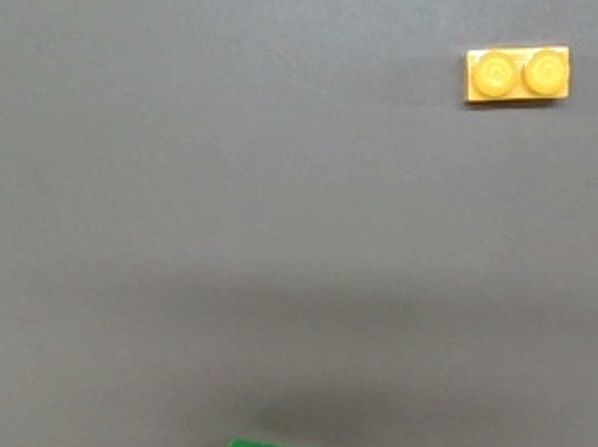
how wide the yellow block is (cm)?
about 3.2 cm
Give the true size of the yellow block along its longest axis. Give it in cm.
about 6.3 cm
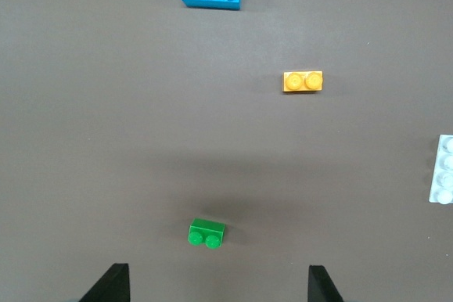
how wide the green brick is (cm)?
about 4.4 cm
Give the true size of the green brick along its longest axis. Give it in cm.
about 6.2 cm
